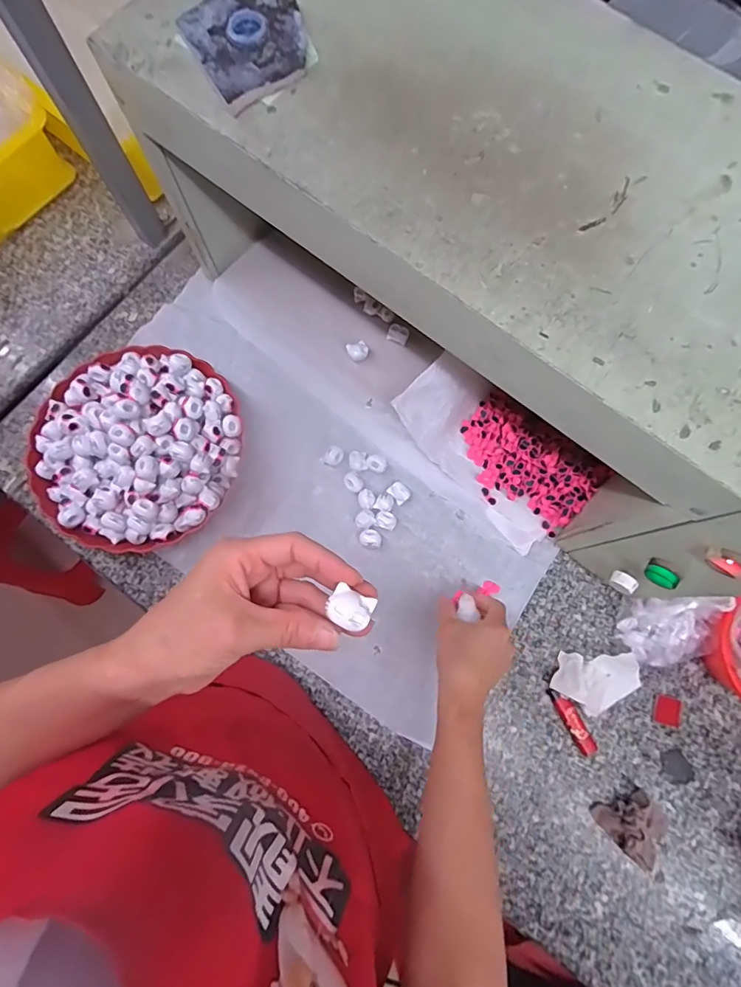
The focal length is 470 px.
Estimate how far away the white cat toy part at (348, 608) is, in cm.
26.3
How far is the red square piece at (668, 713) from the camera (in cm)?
53.5
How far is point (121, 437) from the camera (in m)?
0.497
